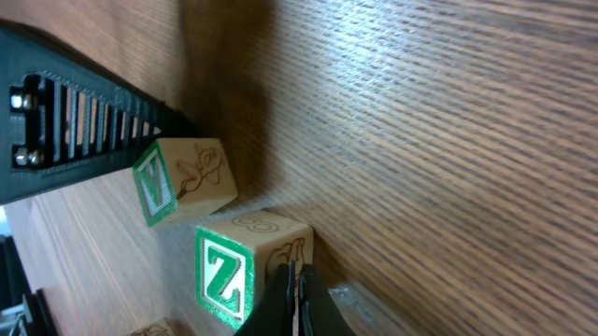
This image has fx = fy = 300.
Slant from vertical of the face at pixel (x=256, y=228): 2 degrees
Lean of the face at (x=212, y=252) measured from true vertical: 86 degrees
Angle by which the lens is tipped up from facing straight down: 38 degrees
